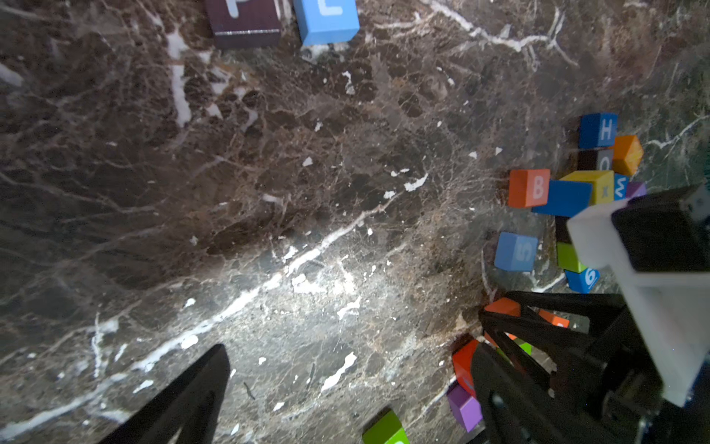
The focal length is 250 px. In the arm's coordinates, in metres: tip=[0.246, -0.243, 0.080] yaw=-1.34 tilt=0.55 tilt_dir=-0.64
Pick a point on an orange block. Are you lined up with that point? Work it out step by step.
Orange block: at (627, 147)
Going straight down, the gripper lands at: (305, 290)
Error right in the image: about 0.340 m
Error up in the image: about 0.094 m
Image right, in the arm's axes = (cos(yaw), sin(yaw)) = (cos(-1.34), sin(-1.34)) = (0.229, -0.973)
Image up, in the arm's axes = (-sin(yaw), cos(yaw)) = (0.973, 0.229)
Move = error right * image right + error up * image up = 0.340 * (0.229, -0.973) + 0.094 * (0.973, 0.229) = (0.169, -0.309) m
Goal = tip + move = (0.246, -0.243) + (0.169, -0.309) = (0.415, -0.552) m
Length of the move = sqrt(0.169^2 + (-0.309)^2) = 0.352 m
Lined up (within 0.02 m)? 0.352 >= 0.02, so no
